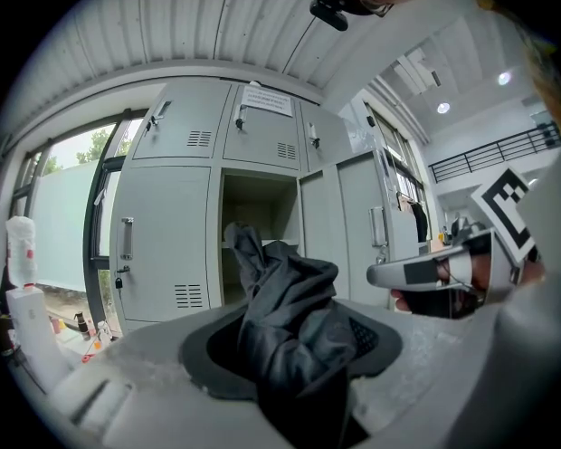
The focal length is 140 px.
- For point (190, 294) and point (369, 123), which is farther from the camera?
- Point (369, 123) is deeper.
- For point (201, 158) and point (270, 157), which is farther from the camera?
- Point (270, 157) is deeper.
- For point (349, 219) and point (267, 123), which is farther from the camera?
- Point (267, 123) is deeper.
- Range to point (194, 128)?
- Around 34.3 centimeters.
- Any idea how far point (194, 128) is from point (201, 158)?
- Somewhere around 12.3 centimeters.
